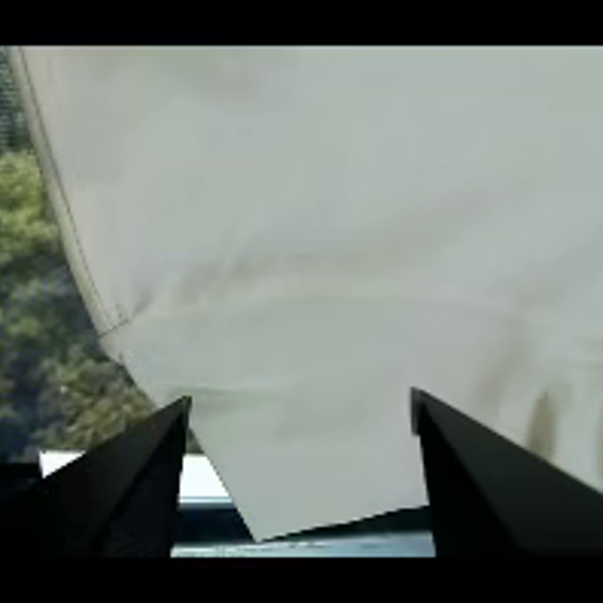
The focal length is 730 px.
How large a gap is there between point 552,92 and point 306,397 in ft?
0.457

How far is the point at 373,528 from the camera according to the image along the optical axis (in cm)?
30.1

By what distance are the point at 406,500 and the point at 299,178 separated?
147mm

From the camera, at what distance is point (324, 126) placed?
231 millimetres

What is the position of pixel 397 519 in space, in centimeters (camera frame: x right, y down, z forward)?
(4.0, 9.1, 30.5)

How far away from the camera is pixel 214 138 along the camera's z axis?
0.218 m

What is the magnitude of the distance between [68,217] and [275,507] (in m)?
0.134

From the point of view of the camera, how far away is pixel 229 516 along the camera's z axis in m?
0.270

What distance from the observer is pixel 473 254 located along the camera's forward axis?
273 millimetres

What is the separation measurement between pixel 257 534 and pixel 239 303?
0.096 meters

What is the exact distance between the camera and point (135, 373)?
9.23 inches

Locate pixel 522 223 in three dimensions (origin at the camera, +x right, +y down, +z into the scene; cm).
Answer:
(8.3, -2.9, 27.7)

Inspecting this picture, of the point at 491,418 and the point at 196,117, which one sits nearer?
the point at 196,117

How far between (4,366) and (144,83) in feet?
0.309

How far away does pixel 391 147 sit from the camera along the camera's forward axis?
0.243 metres

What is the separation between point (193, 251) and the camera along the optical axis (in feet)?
0.746

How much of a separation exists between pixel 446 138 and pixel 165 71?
0.098m

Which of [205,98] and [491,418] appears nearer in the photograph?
[205,98]

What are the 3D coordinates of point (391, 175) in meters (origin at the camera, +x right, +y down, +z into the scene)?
(0.030, -0.042, 0.247)

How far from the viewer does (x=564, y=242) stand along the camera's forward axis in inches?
11.37

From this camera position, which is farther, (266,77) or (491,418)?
(491,418)
